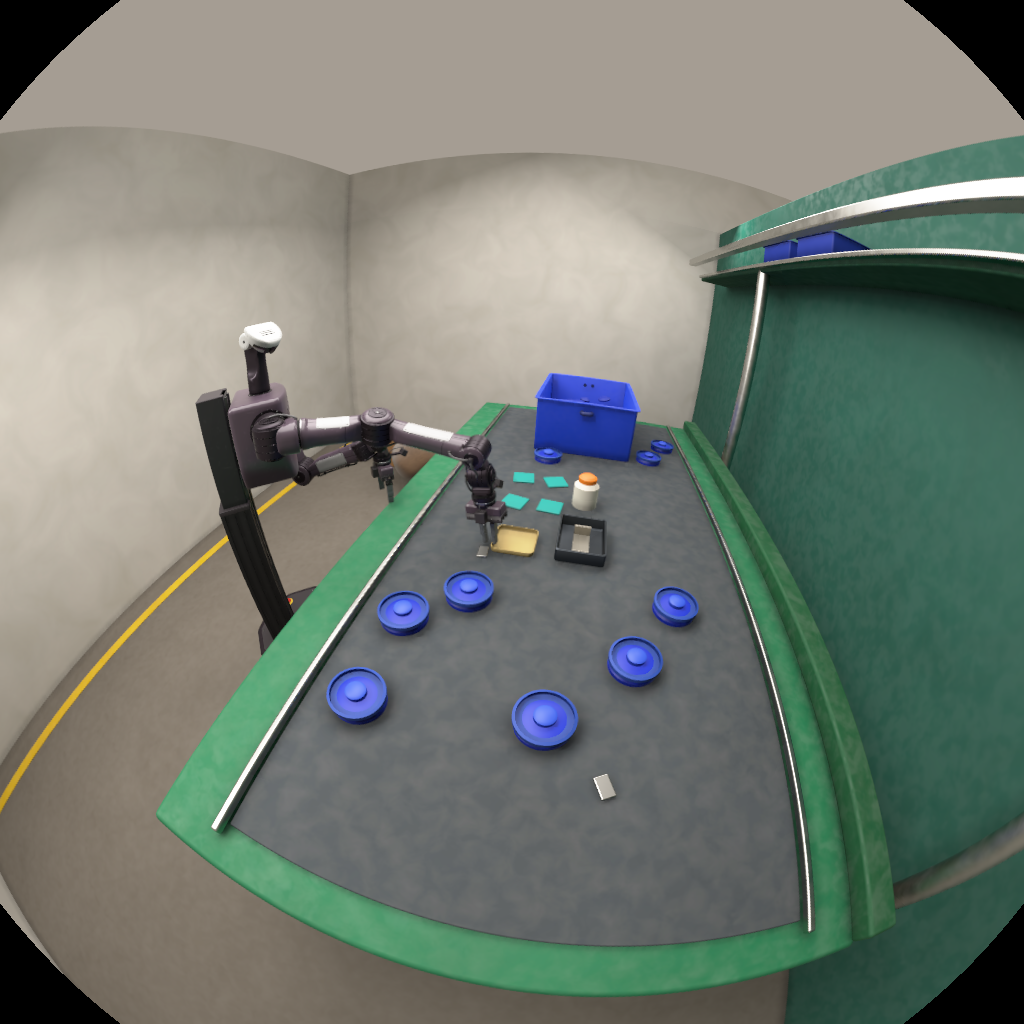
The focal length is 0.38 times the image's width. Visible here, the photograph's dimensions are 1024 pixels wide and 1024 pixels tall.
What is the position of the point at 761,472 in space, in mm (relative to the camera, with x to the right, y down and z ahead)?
(1455, -230, 1937)

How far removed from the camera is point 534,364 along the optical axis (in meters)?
3.581

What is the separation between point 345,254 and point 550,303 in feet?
7.464

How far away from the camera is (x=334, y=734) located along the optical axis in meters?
0.612

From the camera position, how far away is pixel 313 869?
0.376 metres

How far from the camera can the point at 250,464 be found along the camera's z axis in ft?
3.107

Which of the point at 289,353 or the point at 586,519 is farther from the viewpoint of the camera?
the point at 289,353

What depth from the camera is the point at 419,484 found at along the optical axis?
1500mm

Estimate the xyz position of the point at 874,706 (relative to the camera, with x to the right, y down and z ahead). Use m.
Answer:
(1.152, 0.618, 0.735)

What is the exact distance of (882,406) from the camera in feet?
2.956

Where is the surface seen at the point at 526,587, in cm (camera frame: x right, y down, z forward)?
(3.9, 20.1, 102.0)

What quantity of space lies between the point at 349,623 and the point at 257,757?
1.349ft

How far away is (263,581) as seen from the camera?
3.903ft

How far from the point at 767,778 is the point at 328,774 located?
845mm

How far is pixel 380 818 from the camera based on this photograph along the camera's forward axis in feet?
1.589

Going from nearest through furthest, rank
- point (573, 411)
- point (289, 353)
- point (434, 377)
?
point (573, 411), point (289, 353), point (434, 377)

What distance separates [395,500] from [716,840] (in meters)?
1.378

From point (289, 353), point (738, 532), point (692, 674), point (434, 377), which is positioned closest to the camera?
point (692, 674)

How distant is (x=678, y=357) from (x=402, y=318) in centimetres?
277.3

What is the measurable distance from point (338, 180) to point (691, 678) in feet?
15.502

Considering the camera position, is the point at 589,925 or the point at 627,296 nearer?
the point at 589,925

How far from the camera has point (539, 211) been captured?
2791 mm

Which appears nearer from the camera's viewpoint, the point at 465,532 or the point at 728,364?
the point at 465,532
